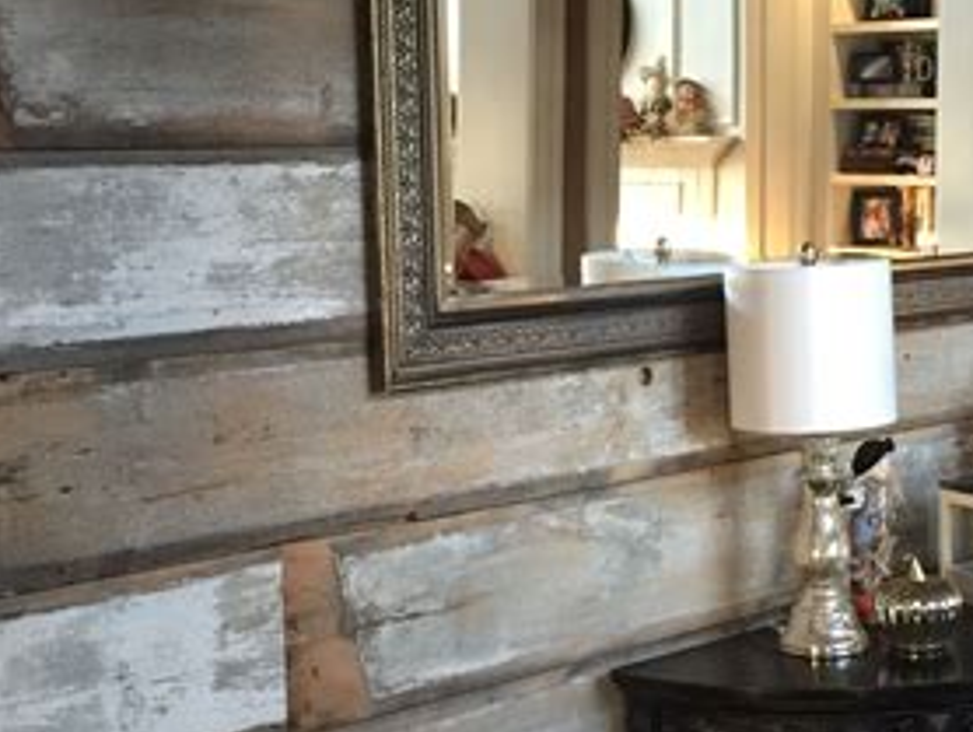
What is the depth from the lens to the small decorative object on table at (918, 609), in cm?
285.9
